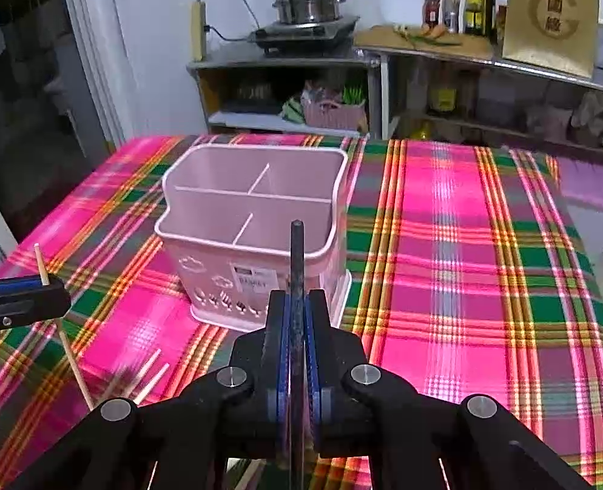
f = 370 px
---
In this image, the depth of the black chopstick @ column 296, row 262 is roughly 134 mm.
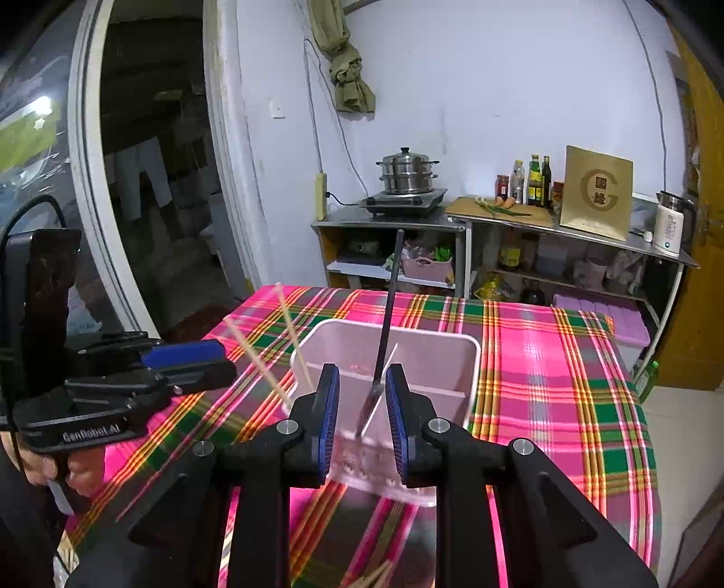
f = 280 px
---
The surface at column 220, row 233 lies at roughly 1753 mm from the camera.
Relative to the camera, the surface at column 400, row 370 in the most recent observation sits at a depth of 115 mm.
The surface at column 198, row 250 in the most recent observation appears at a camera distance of 2539 mm.
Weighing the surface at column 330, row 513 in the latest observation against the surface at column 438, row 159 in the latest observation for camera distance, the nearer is the surface at column 330, row 513 in the latest observation.
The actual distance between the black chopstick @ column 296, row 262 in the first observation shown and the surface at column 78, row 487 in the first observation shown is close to 102 mm.
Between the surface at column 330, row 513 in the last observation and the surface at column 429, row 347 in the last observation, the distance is 191 mm.
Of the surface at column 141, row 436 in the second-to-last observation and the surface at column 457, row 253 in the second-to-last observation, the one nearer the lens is the surface at column 141, row 436 in the second-to-last observation.
